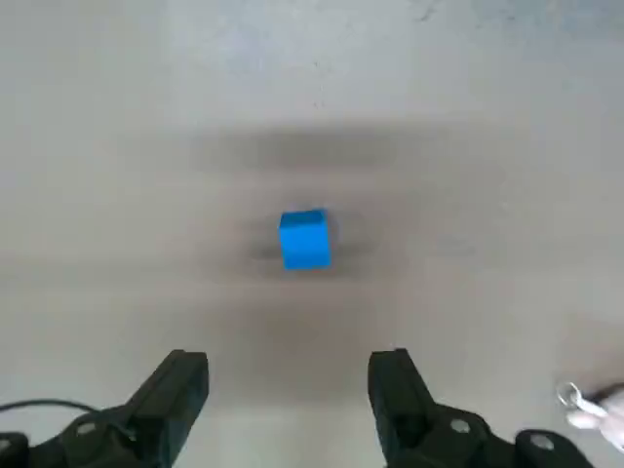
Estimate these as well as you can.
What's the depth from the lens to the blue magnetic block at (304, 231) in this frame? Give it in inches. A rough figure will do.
11 in
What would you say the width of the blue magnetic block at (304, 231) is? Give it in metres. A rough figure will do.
0.04 m
